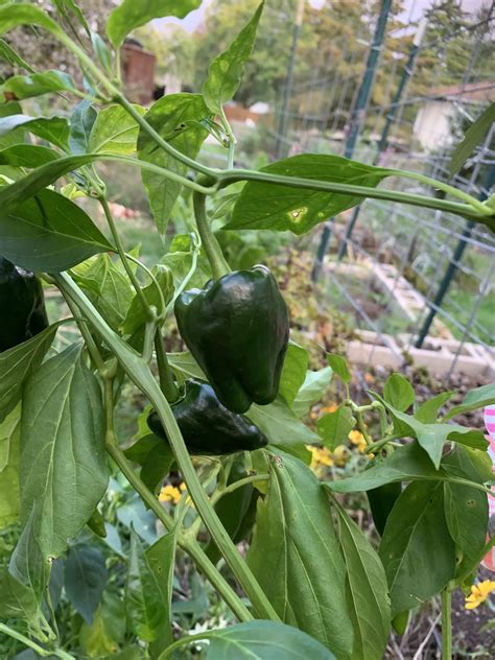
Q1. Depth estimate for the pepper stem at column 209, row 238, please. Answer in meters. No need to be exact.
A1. 0.50

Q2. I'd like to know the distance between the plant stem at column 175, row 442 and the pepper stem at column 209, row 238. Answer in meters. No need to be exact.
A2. 0.12

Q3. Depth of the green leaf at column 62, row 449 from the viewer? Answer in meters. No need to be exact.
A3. 0.53

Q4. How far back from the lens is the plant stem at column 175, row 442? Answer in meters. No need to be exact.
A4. 0.49

